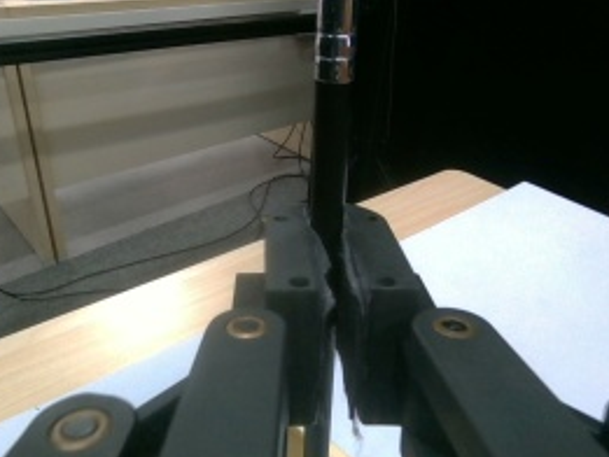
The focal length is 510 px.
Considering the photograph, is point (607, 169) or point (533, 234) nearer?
point (533, 234)

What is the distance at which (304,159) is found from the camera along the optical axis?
2.188m

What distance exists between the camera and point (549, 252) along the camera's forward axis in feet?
1.716

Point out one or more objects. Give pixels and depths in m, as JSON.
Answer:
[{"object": "desk", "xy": [12, 5], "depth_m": 1.077}]

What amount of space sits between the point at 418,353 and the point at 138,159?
5.134ft

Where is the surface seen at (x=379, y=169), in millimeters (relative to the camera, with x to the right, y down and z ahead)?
(235, -191, 1631)

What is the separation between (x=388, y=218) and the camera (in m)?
0.591

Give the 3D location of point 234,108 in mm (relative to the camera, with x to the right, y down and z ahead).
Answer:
(-240, -409, 1701)

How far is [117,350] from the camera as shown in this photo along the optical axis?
1.258 feet

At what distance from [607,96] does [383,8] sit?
2.015 feet

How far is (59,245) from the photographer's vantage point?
1.455 metres

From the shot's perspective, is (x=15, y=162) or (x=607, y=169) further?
(x=15, y=162)

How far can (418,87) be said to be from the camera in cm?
141.7

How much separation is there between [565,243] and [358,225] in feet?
1.687

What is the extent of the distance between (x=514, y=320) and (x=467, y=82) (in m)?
0.989

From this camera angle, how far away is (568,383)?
0.377 meters

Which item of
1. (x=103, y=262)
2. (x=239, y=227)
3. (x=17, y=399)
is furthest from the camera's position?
(x=239, y=227)

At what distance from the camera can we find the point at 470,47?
1250mm
